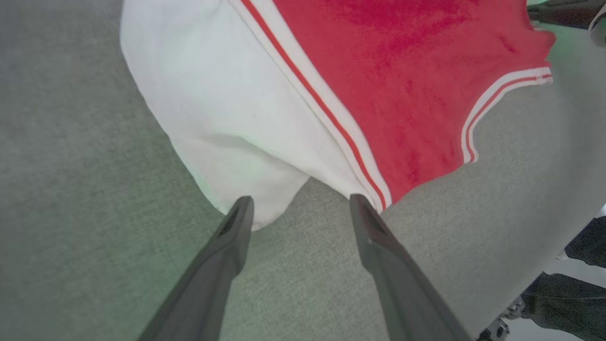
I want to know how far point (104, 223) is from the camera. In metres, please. roughly 0.111 metres
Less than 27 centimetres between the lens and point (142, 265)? yes
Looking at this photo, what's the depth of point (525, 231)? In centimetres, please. roughly 23.4 centimetres
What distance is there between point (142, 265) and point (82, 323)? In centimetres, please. roughly 3.5 centimetres
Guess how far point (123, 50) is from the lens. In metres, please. roughly 0.117 metres
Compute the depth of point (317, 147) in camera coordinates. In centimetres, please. roughly 13.9 centimetres
